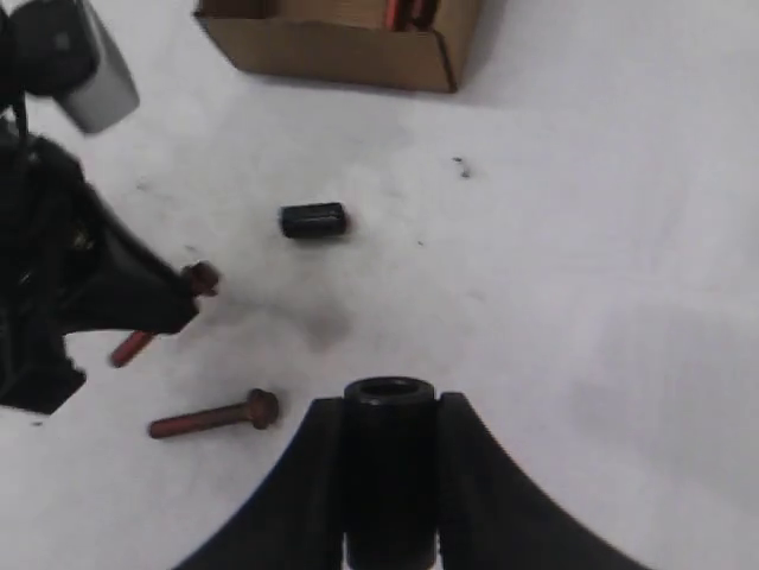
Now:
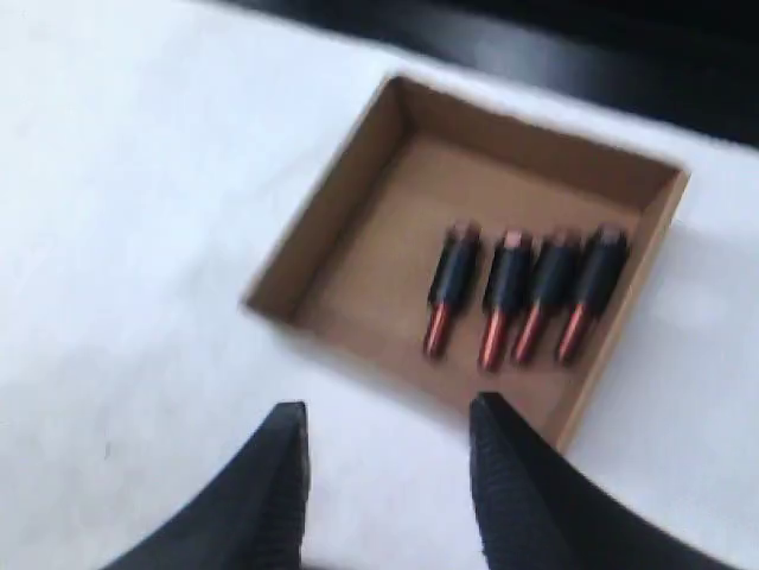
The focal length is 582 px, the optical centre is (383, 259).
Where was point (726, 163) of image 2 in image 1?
out of view
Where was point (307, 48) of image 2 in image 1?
out of view
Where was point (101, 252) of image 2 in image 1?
out of view
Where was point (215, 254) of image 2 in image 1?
out of view
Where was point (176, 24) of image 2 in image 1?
out of view
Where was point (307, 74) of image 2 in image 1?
out of view
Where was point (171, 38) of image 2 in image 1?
out of view
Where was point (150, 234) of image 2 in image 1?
out of view
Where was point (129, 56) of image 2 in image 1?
out of view
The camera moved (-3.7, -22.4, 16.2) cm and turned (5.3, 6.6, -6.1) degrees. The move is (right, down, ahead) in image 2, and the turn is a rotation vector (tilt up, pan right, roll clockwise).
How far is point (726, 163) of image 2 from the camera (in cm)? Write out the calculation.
In image 1: out of view, so can't triangulate
Depth by eye ≈ 29.6 cm
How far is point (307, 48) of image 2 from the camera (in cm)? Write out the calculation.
In image 1: out of view, so can't triangulate
Depth by eye ≈ 36.6 cm
